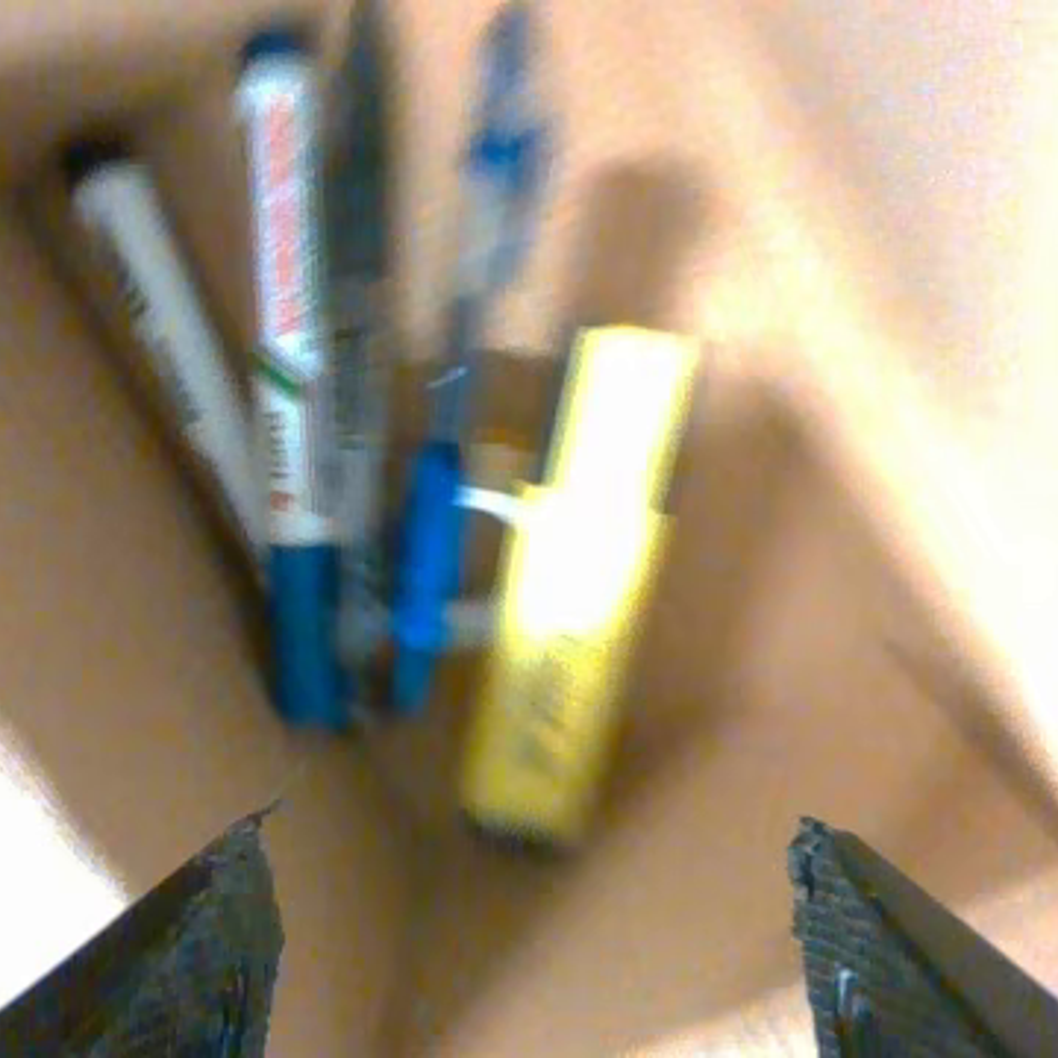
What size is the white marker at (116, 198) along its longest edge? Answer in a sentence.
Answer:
Judging from the image, the white marker at (116, 198) is about 8.5 cm long.
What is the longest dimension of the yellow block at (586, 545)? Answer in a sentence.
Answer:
The longest visible dimension of the yellow block at (586, 545) is 11.5 cm.
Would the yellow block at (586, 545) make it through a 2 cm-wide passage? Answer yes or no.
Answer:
no
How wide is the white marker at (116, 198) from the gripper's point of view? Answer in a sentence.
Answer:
The white marker at (116, 198) measures 1.6 cm across.
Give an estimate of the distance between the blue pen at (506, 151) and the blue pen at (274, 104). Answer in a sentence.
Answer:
The segment joining the blue pen at (506, 151) and the blue pen at (274, 104) has a length of 4.8 cm.
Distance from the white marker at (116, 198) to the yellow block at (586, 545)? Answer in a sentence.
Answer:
The actual distance between the yellow block at (586, 545) and the white marker at (116, 198) is close to 12.1 cm.
